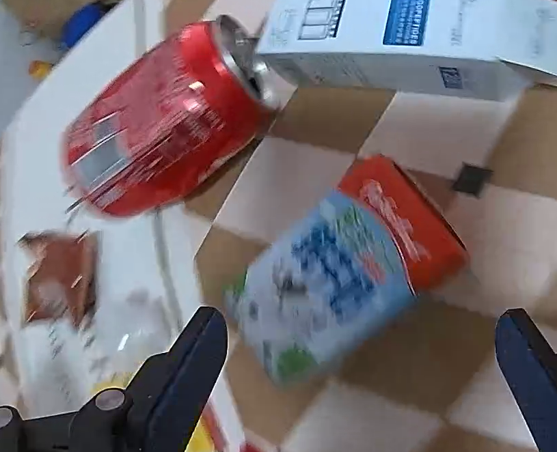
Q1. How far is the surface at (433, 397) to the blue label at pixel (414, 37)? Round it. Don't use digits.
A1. Fourteen centimetres.

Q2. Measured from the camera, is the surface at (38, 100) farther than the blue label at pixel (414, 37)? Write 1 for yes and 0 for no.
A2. 1

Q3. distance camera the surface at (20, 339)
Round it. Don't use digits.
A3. Thirty-three centimetres.

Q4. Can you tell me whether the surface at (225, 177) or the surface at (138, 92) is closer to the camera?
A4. The surface at (138, 92).

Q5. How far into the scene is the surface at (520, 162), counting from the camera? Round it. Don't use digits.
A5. Fourteen centimetres.

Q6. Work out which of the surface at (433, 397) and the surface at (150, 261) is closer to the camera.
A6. The surface at (433, 397).

